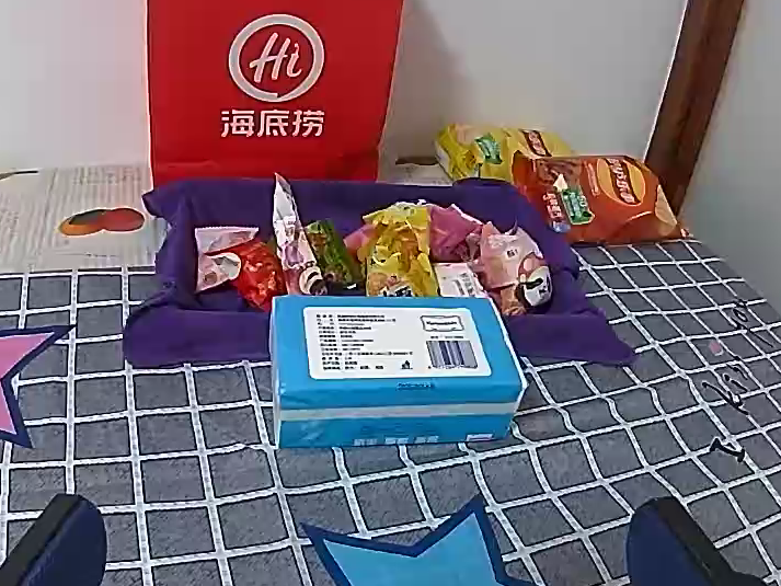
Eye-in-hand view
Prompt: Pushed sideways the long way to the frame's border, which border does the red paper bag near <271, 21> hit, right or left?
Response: right

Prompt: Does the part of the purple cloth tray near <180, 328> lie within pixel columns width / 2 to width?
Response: no

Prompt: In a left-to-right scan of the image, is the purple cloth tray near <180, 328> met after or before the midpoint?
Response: before

